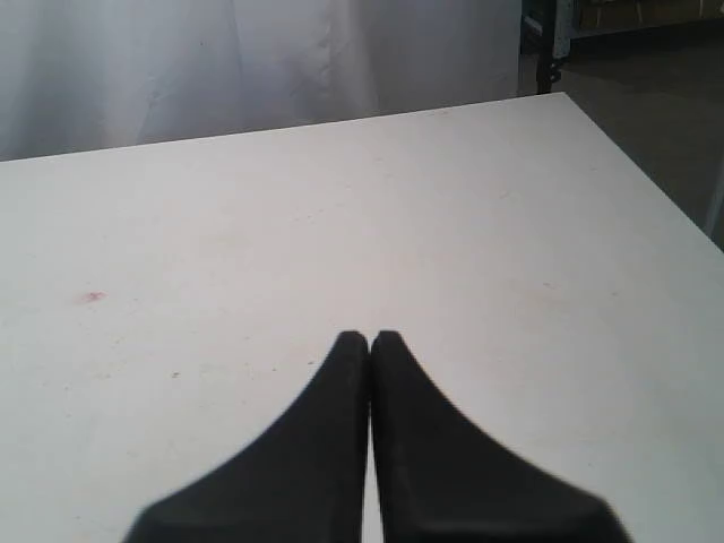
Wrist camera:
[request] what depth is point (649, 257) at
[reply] The camera is 16.1 inches from point (649, 257).
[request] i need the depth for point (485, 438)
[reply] Roughly 3.0 inches.
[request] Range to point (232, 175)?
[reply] Roughly 23.2 inches from the viewpoint.
